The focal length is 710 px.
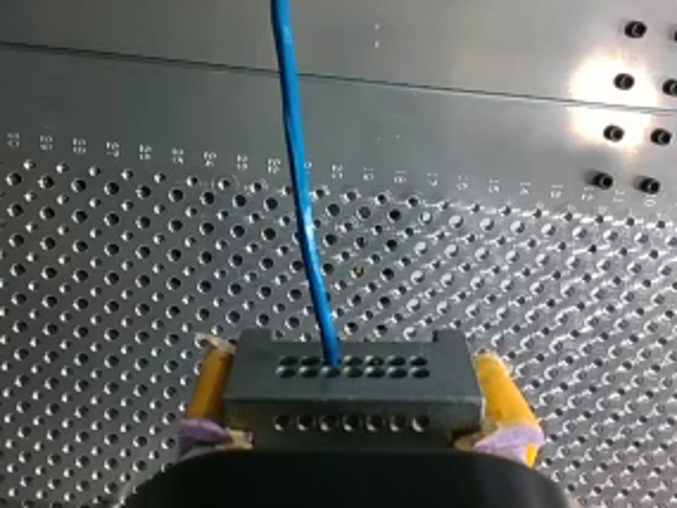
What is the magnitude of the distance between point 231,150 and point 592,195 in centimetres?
22.9

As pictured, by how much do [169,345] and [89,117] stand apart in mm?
156

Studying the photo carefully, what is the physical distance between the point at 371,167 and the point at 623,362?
0.722ft

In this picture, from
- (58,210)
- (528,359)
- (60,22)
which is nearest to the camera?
(60,22)

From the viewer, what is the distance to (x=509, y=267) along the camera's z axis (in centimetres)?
46.8

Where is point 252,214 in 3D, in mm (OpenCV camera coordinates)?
(-55, -25, 461)

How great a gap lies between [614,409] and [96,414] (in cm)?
36.2

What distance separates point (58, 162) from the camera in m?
0.449

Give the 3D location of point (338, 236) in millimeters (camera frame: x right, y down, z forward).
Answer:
(0, -12, 462)

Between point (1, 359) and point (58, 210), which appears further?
point (1, 359)

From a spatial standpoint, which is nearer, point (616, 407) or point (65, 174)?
point (65, 174)

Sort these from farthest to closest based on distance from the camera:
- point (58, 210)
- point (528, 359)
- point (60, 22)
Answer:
1. point (528, 359)
2. point (58, 210)
3. point (60, 22)

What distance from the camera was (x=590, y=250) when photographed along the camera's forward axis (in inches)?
18.38

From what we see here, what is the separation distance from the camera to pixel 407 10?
422 mm

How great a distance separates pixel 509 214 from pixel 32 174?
0.302 meters

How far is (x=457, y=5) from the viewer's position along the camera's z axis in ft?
1.382

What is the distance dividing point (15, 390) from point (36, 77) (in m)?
0.213

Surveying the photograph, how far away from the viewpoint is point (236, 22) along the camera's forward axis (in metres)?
0.424

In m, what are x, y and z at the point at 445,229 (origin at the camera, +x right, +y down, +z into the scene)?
(0.069, -0.016, 0.460)

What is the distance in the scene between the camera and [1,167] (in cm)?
44.9

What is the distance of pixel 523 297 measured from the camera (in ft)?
1.559

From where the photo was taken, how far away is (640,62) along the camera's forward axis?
43.0 cm

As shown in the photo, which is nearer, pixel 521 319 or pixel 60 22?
pixel 60 22
